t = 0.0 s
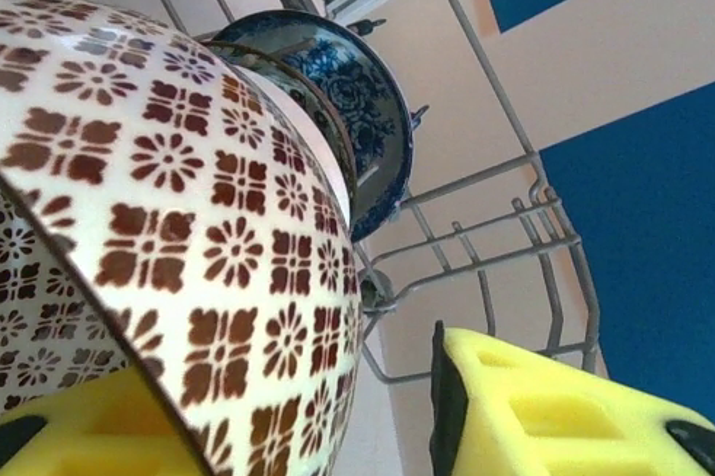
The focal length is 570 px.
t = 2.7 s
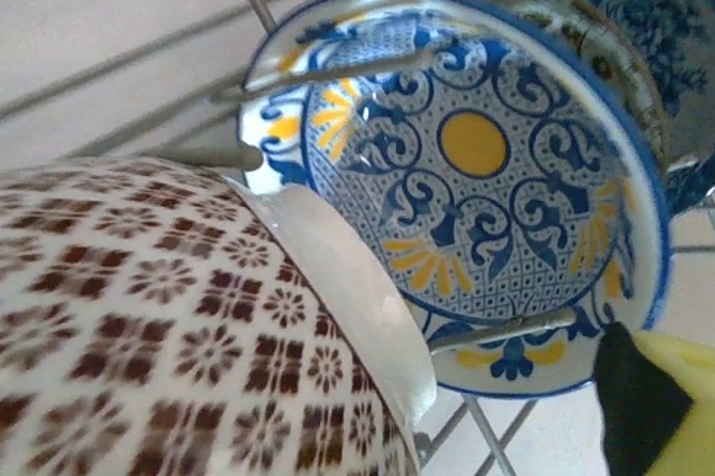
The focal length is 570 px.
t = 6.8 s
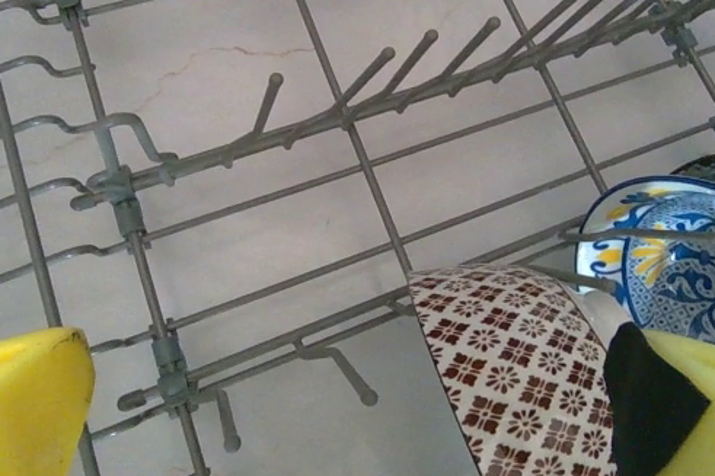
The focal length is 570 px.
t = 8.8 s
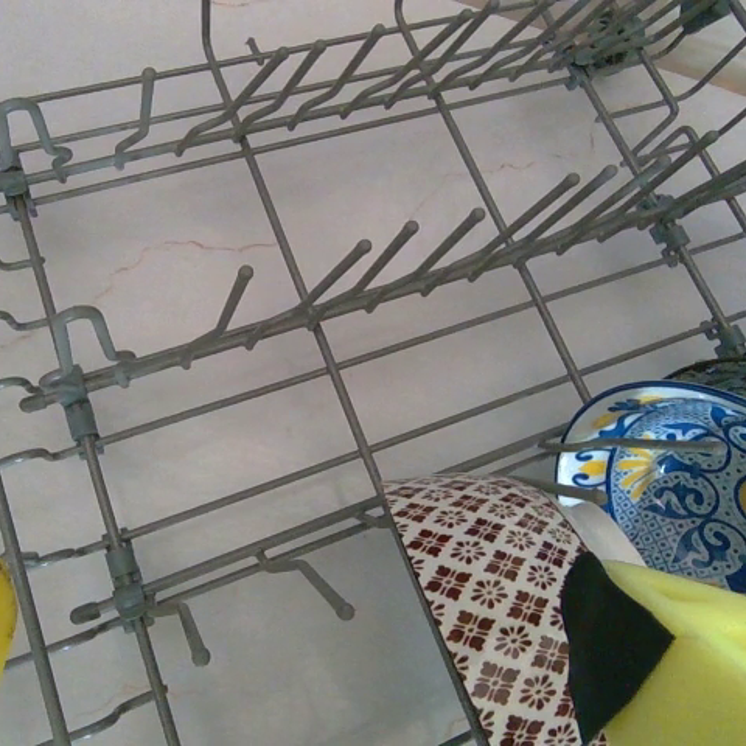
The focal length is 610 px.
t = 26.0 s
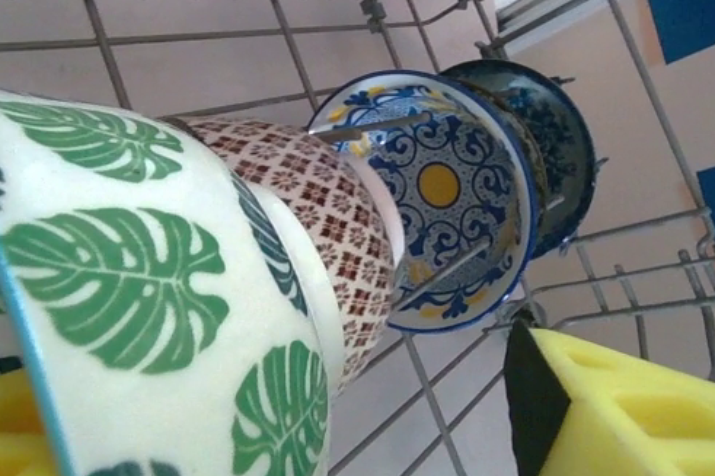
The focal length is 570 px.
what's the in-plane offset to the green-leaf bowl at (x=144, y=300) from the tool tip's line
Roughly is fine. left: 1 inch, up: 1 inch
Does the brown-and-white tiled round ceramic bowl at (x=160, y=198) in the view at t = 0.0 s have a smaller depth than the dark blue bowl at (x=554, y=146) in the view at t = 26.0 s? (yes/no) yes
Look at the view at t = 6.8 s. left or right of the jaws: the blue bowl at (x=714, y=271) right
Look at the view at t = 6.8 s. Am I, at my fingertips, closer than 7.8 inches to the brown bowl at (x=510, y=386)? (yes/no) yes
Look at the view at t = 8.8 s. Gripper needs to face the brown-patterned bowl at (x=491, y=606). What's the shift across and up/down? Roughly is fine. right: 2 inches, down: 2 inches
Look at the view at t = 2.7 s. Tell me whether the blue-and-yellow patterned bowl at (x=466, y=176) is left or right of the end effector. right
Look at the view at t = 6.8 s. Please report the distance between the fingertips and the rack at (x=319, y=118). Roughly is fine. ~7 inches
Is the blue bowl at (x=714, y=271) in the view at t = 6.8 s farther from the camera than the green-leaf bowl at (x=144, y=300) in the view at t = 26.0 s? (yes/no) yes
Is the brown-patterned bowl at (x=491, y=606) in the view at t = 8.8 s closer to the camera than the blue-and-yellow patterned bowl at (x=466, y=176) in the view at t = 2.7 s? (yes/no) yes
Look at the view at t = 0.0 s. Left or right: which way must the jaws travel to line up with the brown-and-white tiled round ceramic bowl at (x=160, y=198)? left
